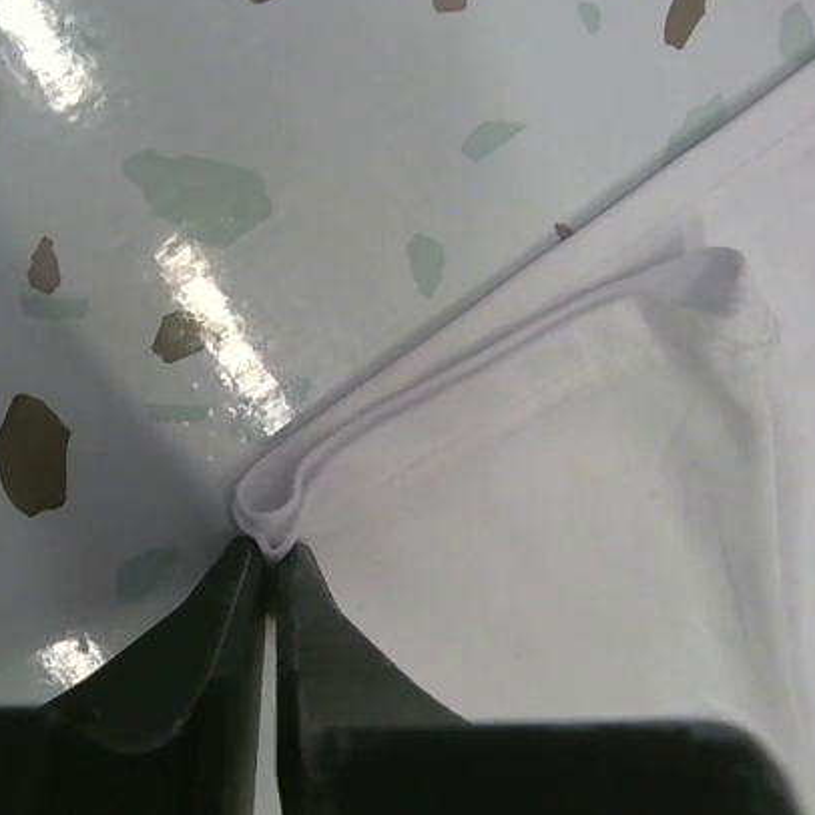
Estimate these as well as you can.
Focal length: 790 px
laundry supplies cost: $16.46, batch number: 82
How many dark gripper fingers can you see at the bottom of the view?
There are two dark gripper fingers.
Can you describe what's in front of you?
My dark gripper is pinching the folded edge of a white cloth lying on a shiny pale surface with green and brown speckles.
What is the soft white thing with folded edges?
A piece of cloth
what sideways move puts the gripper in line with the spot at <322, 468> (centimeters)?
1 centimeter to the right.
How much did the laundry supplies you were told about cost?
$16.46
3 centimeters forward along the gripper axis — would that still leave it short of the spot at <322, 468>?
Nope.
